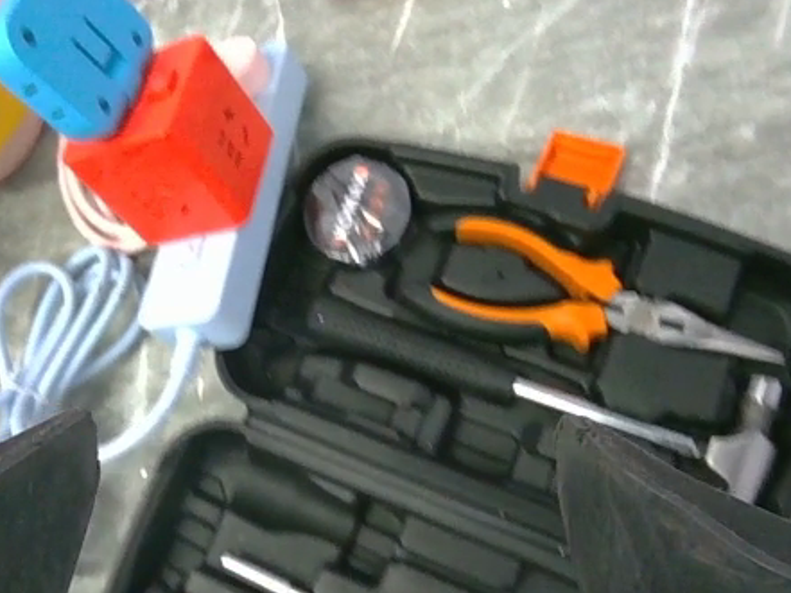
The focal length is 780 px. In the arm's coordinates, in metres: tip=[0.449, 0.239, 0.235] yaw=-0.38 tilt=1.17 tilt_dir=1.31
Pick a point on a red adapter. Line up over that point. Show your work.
Red adapter: at (173, 172)
Going straight down, the gripper lands at: (470, 502)
Offset right in the picture ≈ -0.103 m
Offset up in the picture ≈ 0.128 m
Picture right, in the arm's axes = (cos(yaw), sin(yaw)) = (cos(-0.38), sin(-0.38)) = (0.929, -0.371)
Picture up, in the arm's axes = (-sin(yaw), cos(yaw)) = (0.371, 0.929)
Move = offset right · picture right + offset up · picture up = -0.103 · (0.929, -0.371) + 0.128 · (0.371, 0.929) = (-0.048, 0.157) m
New position = tip + move = (0.449, 0.239) + (-0.048, 0.157) = (0.401, 0.396) m
Distance to move = √((-0.048)² + 0.157²) = 0.164 m
Lined up to begin with (within 0.02 m)? 0.164 ≥ 0.02, so no
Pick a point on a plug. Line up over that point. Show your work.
Plug: at (67, 29)
Going straight down, the gripper lands at: (470, 502)
Offset right in the picture ≈ -0.125 m
Offset up in the picture ≈ 0.168 m
Picture right, in the arm's axes = (cos(yaw), sin(yaw)) = (cos(-0.38), sin(-0.38)) = (0.929, -0.371)
Picture up, in the arm's axes = (-sin(yaw), cos(yaw)) = (0.371, 0.929)
Move = offset right · picture right + offset up · picture up = -0.125 · (0.929, -0.371) + 0.168 · (0.371, 0.929) = (-0.054, 0.202) m
New position = tip + move = (0.449, 0.239) + (-0.054, 0.202) = (0.395, 0.441) m
Distance to move = √((-0.054)² + 0.202²) = 0.209 m
Lined up to begin with (within 0.02 m)? 0.209 ≥ 0.02, so no
